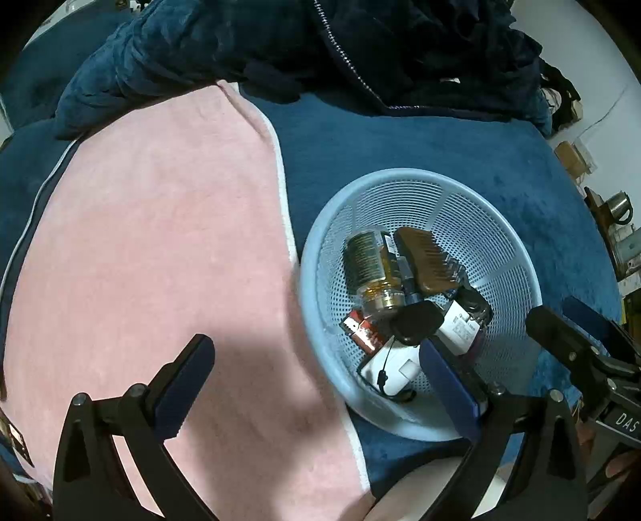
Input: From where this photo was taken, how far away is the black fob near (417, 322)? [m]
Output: 0.169
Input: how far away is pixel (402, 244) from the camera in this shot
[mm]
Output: 220
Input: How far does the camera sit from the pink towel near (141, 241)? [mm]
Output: 206
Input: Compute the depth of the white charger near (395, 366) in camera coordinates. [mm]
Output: 172
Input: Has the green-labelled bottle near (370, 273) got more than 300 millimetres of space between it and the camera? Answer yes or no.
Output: No.
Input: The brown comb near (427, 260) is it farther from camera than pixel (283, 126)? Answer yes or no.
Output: No.
